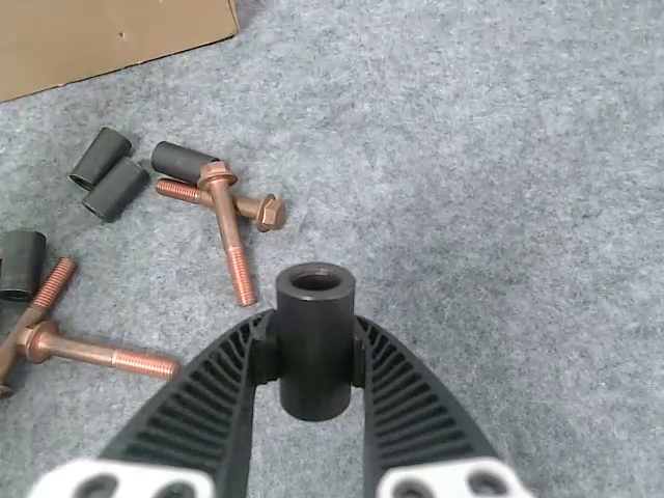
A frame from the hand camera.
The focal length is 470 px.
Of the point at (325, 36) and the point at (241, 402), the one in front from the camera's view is the point at (241, 402).
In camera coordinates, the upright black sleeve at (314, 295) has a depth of 5 inches.
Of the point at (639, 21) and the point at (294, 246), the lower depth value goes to the point at (294, 246).
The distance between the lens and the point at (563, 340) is 9 inches.
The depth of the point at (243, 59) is 12 inches.
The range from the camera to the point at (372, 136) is 11 inches.
